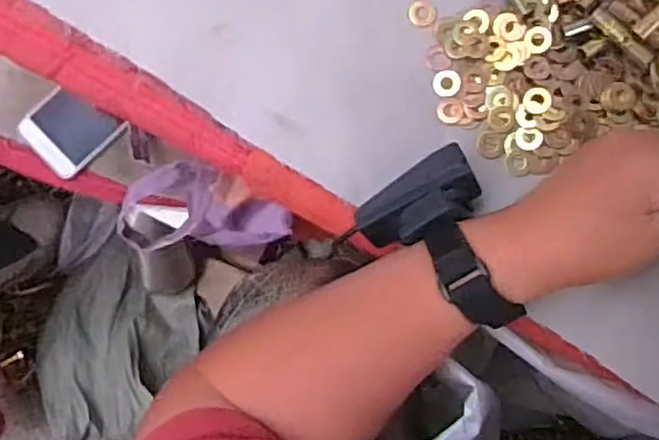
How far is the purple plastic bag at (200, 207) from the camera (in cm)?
53.2
